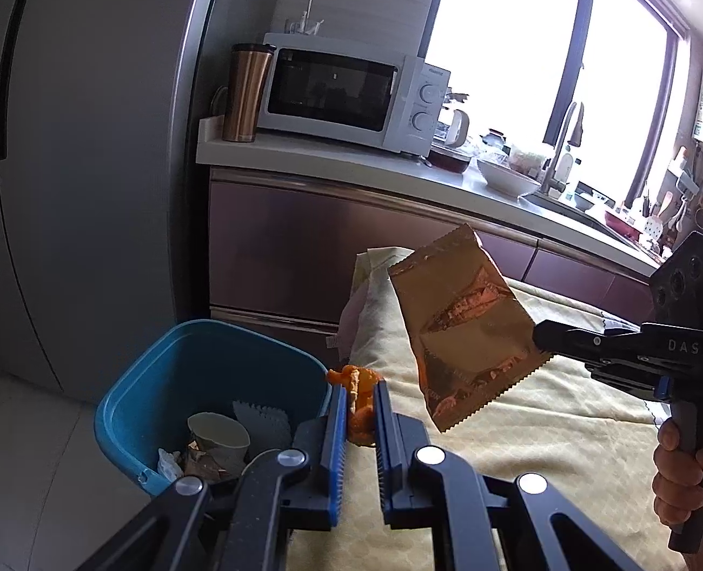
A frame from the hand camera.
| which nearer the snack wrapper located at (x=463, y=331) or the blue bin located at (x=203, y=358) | The snack wrapper |
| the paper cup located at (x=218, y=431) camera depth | 14 in |
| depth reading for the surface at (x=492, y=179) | 30 in |
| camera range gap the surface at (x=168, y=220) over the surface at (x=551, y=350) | 13 in |
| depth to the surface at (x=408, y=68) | 24 in |
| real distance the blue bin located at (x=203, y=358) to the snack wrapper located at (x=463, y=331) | 11 in |
